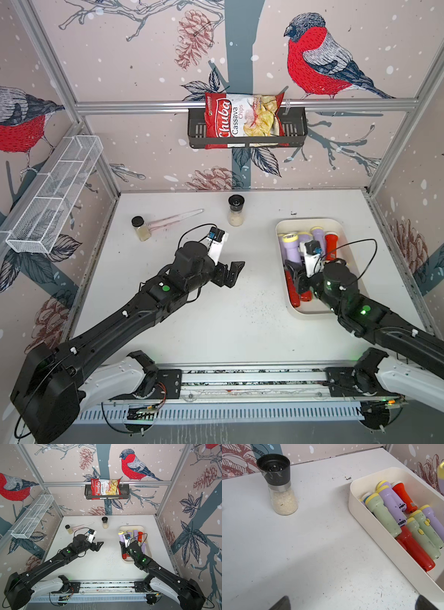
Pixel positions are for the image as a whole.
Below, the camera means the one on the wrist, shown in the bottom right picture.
the tray near 386,544 forward distance from tips along the approach axis (inches): 8
the tray near 386,544 left-right relation to gripper: right
